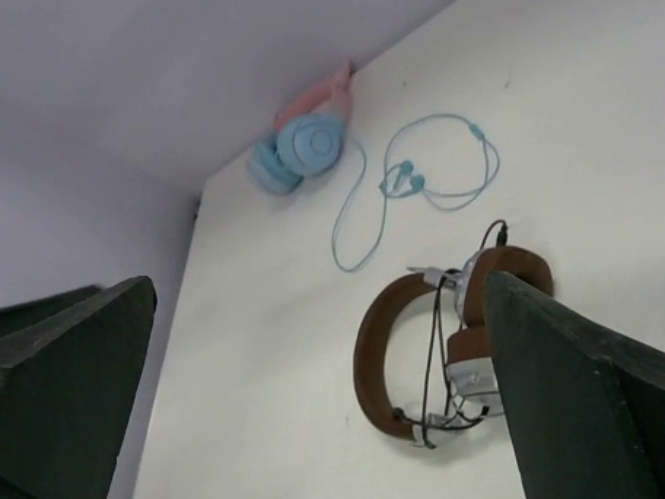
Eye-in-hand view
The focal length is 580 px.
- How far back from the lens is point (365,269), in inches? Return JSON.
- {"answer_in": 25.5}
- Is it the case that point (503,235) lies farther from the camera than point (197,197)? Return JSON.
- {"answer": false}
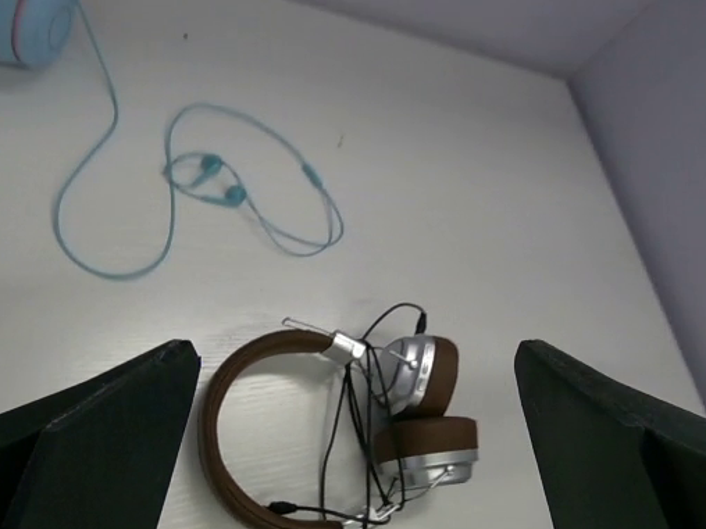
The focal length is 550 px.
- How far back from the lens is point (623,121), in inches? Return JSON.
- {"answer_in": 30.9}
- Is it the case that point (231,364) lies farther from the camera than point (702,231)? Return JSON.
- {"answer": false}
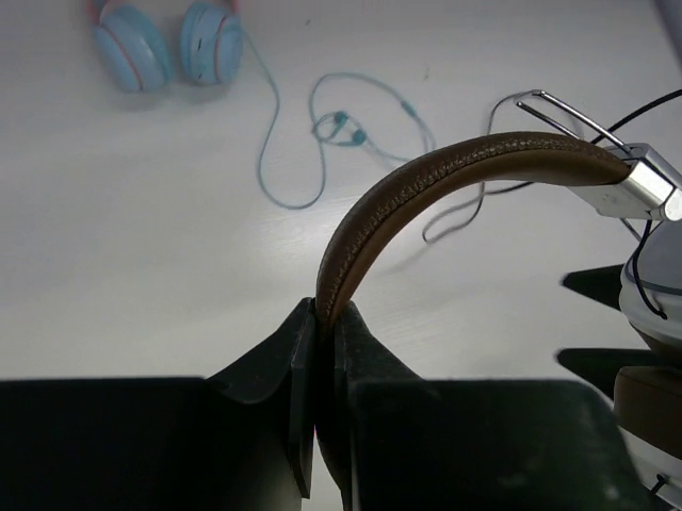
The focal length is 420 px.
- How far back from the lens is point (141,125), in inches? Return JSON.
- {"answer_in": 18.8}
- Is it the case that point (545,104) lies farther from the camera than point (20,192)? Return JSON.
- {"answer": true}
